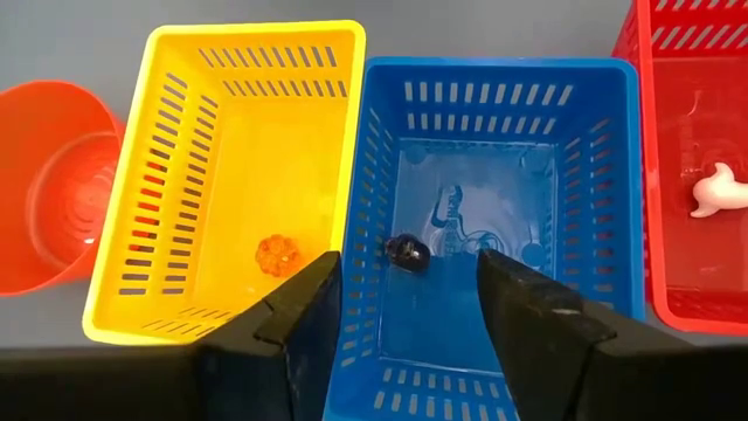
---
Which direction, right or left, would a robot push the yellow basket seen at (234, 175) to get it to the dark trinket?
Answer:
right
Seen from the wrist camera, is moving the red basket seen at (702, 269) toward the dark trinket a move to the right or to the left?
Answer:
left
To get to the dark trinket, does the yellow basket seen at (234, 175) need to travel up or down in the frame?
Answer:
down
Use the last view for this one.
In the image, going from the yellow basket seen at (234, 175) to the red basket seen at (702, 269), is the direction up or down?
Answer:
down
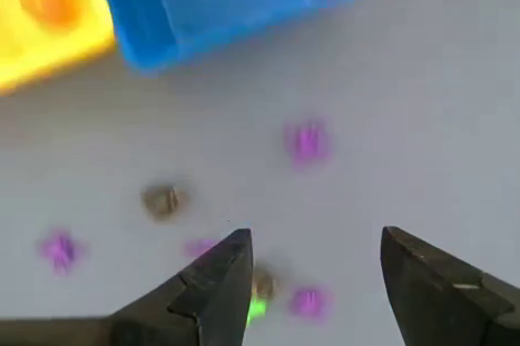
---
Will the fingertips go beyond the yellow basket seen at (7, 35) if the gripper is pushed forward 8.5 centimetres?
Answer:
no
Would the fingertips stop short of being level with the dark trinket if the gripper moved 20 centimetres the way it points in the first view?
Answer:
no
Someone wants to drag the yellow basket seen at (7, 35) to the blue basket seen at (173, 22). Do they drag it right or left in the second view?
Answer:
right
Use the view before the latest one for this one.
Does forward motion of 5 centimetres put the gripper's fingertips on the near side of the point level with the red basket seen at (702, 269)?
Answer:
yes
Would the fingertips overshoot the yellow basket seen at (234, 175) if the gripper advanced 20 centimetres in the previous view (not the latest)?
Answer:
yes
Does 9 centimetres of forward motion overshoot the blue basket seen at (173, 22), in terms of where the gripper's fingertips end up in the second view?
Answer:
no
